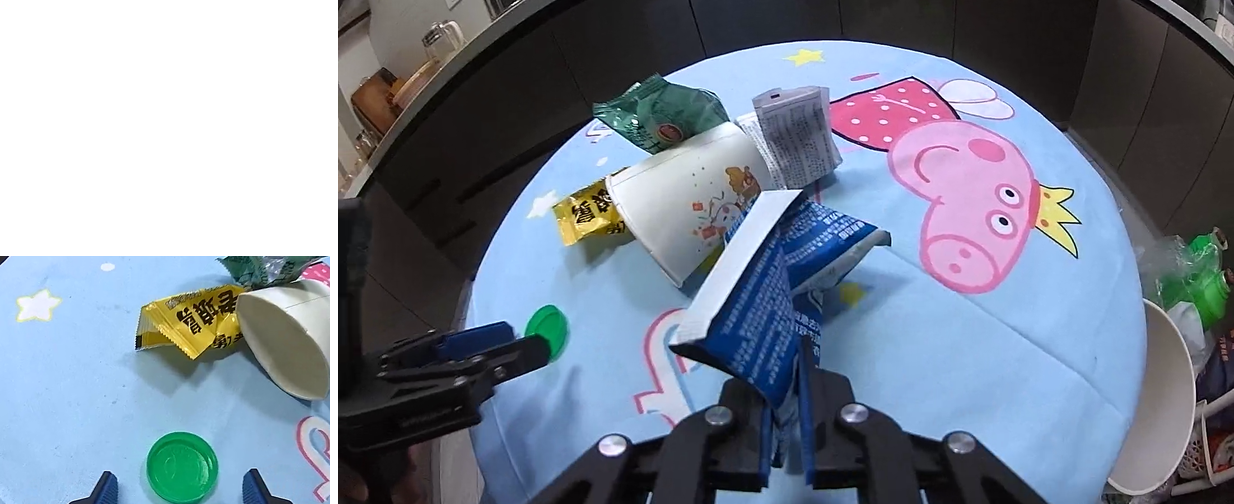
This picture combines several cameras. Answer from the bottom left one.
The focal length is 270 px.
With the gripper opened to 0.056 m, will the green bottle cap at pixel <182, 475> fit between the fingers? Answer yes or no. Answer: Yes
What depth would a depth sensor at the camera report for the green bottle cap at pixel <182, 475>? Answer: 0.133 m
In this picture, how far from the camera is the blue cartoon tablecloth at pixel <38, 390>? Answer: 0.142 m
